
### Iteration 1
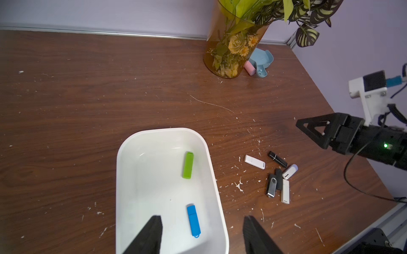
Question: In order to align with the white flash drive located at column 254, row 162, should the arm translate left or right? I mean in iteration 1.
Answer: The white flash drive located at column 254, row 162? right.

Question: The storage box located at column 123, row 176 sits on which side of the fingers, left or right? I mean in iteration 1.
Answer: Left!


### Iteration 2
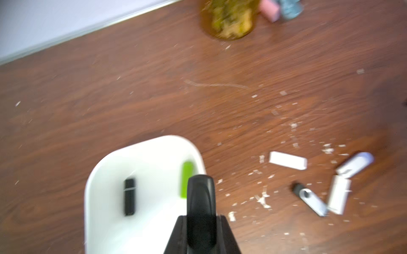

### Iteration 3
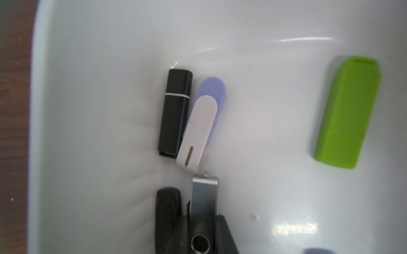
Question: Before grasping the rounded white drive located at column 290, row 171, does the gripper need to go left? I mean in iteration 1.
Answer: No.

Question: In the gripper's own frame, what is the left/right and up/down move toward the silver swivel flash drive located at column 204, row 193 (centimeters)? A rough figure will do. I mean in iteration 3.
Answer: Roughly 0 cm right and 2 cm up.


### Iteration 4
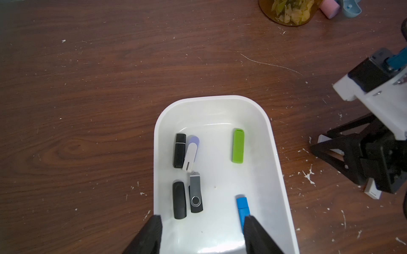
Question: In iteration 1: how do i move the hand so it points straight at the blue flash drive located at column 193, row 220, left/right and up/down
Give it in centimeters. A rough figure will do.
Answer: Translate 2 cm left and 18 cm down.

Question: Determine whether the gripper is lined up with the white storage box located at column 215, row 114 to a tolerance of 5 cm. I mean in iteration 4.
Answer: Yes.

